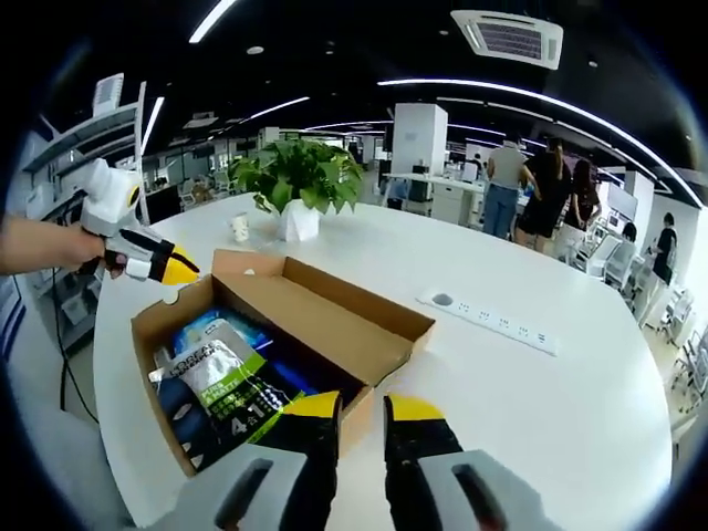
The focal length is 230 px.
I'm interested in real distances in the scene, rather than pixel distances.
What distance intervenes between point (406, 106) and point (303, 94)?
2345 mm

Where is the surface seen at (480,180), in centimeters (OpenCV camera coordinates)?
(275.7, -240.5, 451.2)

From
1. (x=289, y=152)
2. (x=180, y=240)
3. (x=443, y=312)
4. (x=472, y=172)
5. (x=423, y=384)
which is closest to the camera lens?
(x=423, y=384)

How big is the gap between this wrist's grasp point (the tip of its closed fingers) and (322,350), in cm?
8.5

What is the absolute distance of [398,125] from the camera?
449.3 cm

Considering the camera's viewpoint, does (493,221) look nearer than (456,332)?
No

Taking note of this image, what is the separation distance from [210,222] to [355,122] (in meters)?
5.815

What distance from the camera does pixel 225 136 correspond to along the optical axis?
4.699 m

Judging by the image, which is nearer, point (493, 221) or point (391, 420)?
point (391, 420)

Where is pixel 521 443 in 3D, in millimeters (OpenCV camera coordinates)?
(186, 183, 176)

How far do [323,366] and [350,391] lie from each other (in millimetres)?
32

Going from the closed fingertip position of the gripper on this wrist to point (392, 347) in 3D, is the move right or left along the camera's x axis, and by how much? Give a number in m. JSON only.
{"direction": "right", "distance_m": 0.025}

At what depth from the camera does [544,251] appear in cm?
195.0

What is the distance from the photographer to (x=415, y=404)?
92 millimetres

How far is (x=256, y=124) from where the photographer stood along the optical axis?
515.0 cm

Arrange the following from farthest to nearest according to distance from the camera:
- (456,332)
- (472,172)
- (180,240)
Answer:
1. (472,172)
2. (180,240)
3. (456,332)

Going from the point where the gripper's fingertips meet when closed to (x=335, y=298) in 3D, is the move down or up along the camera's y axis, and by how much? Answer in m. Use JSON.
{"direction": "up", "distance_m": 0.034}

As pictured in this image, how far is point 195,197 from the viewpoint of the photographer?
385.9 centimetres

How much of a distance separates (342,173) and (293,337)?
494 mm

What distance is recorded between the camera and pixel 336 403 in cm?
8.9

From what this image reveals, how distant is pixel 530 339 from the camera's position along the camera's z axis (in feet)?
1.076

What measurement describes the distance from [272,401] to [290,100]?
5887mm

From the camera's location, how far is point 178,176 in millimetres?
4219

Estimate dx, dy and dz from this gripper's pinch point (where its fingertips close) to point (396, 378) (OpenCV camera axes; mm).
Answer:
(33, 62, 147)

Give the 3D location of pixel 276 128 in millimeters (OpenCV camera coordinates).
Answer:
(-2454, -4499, 5311)

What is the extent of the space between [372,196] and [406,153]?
1.426 metres
